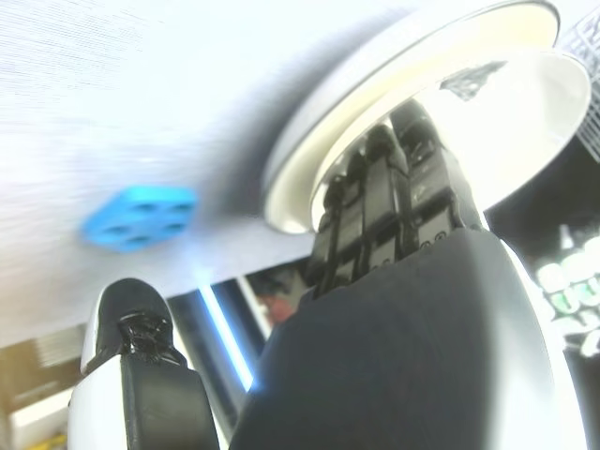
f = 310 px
Find the distance between the point at (72, 321) and the camera.
9.0 inches.
What is the depth value of the point at (393, 55)?
4.1 inches.
How far back from the lens is the point at (249, 320)?
21.7 inches.
distance camera the point at (265, 19)
4.4 inches.
How far does the camera sit from the point at (7, 131)?
3.7 inches.
How far from the camera would you say the point at (269, 112) is?
5.9 inches.
Could you estimate how far the point at (226, 257) is from the camera?
11.5 inches.
Distance, the point at (7, 131) to the point at (265, 19)?
3.7 inches.
